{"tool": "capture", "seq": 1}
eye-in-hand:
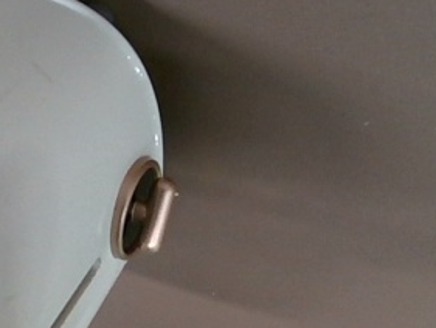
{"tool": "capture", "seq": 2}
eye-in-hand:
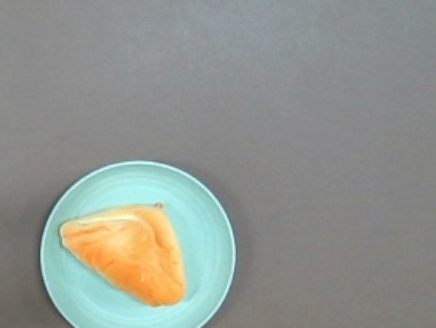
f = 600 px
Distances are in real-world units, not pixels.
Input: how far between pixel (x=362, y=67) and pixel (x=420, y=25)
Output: 2.7 inches
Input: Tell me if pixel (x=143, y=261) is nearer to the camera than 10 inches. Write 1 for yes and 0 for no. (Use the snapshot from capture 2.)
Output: 0
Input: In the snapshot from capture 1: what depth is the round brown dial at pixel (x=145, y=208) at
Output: 8.8 inches
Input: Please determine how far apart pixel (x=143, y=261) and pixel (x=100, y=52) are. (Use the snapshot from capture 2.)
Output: 8.4 inches
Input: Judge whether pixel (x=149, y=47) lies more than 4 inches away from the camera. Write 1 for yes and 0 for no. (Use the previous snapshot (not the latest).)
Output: 1
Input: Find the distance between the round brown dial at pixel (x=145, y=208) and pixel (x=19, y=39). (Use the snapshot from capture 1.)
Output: 3.0 inches
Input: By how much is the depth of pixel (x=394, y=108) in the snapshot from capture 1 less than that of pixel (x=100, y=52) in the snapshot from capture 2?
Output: 15.1 inches
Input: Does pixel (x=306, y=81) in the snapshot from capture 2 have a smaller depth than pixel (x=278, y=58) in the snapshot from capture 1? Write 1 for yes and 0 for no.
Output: 0
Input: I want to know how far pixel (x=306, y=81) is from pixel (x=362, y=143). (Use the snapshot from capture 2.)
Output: 3.4 inches
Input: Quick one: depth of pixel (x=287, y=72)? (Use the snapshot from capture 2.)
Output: 25.0 inches
